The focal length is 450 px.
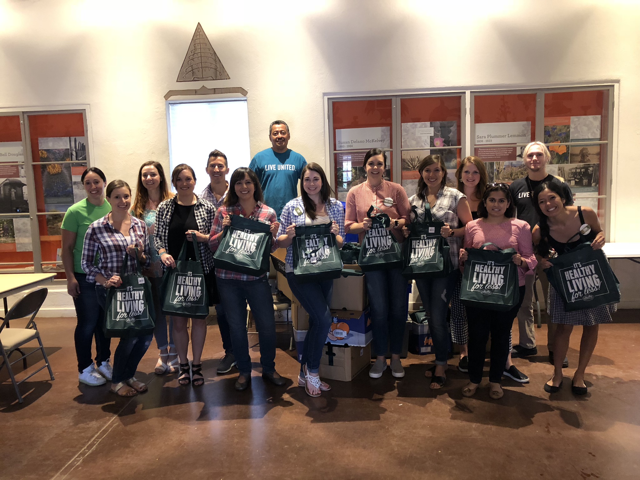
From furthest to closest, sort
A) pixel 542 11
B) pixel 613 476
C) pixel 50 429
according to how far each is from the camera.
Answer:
pixel 542 11 > pixel 50 429 > pixel 613 476

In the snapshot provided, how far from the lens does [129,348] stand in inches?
133

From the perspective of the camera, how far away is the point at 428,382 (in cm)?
354

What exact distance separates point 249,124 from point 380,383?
11.8 ft

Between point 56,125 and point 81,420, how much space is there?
425 cm

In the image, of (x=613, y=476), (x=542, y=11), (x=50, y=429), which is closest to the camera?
(x=613, y=476)

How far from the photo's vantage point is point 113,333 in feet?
10.3

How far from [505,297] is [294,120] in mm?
3608

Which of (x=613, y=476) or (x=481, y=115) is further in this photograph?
(x=481, y=115)

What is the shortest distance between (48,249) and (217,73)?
3292 millimetres

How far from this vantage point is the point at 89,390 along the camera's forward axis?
3609 mm

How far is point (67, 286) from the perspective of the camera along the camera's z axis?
3.50 meters

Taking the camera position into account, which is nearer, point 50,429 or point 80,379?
point 50,429

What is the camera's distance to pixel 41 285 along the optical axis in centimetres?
522

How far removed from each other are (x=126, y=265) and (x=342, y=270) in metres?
1.52

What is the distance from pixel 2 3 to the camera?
5656mm

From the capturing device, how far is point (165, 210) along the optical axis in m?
3.37

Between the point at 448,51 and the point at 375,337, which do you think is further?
the point at 448,51

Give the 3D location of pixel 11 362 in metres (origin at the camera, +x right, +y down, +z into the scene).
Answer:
(-2.90, 1.15, 4.26)

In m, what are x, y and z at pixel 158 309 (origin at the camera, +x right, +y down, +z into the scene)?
(-1.32, 0.57, 3.70)

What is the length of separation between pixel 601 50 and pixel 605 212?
1.91 m

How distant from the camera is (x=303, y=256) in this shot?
307 cm

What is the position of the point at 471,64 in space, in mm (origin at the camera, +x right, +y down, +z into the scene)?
(1813, -2102, 5441)
